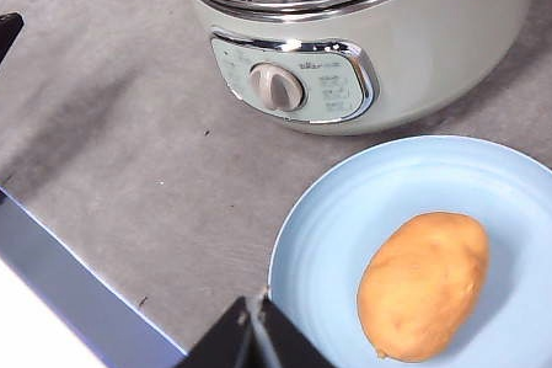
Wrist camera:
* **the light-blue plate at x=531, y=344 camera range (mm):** 320
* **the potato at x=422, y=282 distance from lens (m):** 0.30
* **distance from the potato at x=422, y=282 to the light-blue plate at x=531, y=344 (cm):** 8
